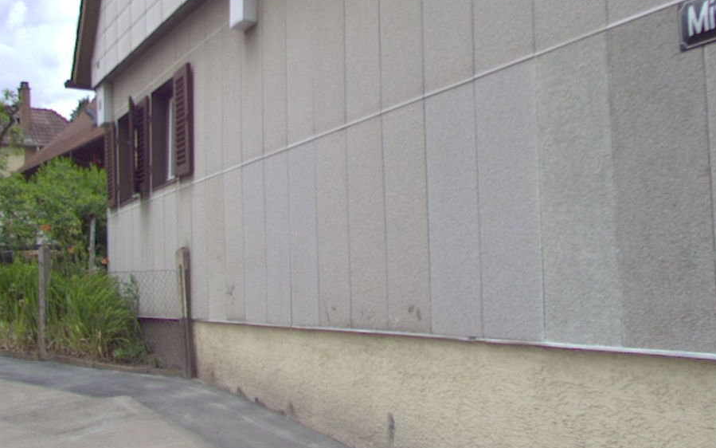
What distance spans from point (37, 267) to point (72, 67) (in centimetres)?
291

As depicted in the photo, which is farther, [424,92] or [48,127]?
[48,127]

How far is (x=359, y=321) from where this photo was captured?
479 cm

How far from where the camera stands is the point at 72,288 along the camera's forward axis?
8.76 meters

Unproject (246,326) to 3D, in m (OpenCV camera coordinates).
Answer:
(-0.89, 0.78, 6.24)

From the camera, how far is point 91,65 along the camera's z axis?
400 inches

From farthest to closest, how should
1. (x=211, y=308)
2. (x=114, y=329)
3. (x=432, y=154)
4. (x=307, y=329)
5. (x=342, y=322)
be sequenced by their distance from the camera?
(x=114, y=329), (x=211, y=308), (x=307, y=329), (x=342, y=322), (x=432, y=154)

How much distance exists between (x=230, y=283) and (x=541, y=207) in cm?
357

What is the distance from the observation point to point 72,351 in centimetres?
830

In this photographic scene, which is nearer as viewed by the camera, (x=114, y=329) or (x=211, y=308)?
(x=211, y=308)

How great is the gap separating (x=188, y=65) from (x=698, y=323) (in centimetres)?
577

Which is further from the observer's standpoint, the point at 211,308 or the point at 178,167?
the point at 178,167

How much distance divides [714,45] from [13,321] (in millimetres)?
8136

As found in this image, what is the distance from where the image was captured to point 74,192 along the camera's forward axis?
1340 centimetres

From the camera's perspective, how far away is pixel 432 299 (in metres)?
4.20

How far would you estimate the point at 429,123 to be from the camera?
4236mm

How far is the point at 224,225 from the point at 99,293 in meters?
3.42

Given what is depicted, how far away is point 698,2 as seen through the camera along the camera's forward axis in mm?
2826

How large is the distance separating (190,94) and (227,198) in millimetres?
1291

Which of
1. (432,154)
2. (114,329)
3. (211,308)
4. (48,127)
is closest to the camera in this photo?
(432,154)

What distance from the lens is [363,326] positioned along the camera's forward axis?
476 centimetres

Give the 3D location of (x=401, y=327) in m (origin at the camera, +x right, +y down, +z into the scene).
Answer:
(0.23, 0.56, 4.42)

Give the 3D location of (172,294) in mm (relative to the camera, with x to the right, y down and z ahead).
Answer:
(-1889, 690, 7951)
